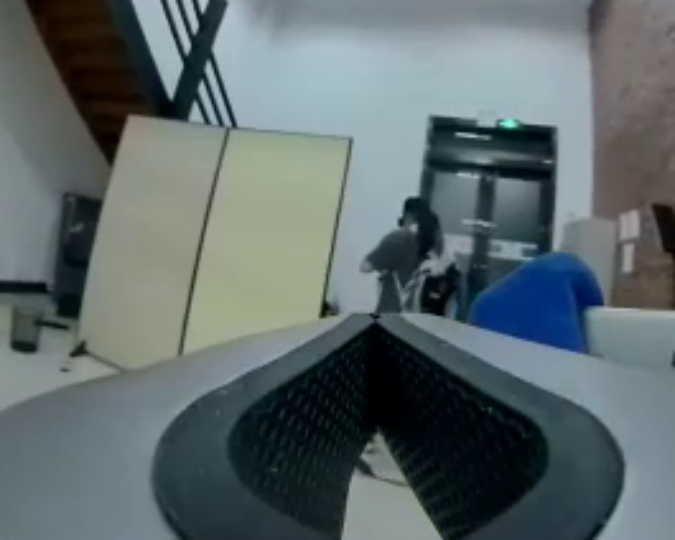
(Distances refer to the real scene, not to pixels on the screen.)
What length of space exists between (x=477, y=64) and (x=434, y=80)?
2.401ft

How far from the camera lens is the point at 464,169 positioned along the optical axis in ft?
17.481

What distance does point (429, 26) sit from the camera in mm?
5130

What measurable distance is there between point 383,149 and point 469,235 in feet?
5.866

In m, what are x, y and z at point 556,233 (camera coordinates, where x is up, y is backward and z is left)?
(0.363, -4.975, -3.026)

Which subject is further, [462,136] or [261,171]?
[462,136]

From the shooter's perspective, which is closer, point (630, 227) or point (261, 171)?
point (261, 171)

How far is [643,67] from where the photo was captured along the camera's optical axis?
9.822ft

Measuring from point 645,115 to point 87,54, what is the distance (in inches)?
219.15

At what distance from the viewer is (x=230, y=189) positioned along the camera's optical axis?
248.6cm

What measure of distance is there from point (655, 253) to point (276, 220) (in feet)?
11.047

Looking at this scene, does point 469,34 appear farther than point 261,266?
Yes

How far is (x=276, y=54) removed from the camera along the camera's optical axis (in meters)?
5.714

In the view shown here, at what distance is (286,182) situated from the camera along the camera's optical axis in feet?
7.790

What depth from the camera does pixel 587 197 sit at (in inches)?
189.89

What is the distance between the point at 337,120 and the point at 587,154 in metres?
3.792

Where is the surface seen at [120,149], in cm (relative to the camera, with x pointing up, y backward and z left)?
(81.5, -267.8, 166.9)

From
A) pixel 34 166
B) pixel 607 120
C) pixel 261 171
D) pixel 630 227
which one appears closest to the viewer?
pixel 261 171

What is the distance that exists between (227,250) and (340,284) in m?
3.310

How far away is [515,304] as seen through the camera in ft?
0.578

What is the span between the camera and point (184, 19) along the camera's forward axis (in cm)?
283.7

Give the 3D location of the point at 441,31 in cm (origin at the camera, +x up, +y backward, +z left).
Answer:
(365.0, -509.2, -164.5)

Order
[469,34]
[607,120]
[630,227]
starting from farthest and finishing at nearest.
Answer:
[469,34] > [607,120] > [630,227]
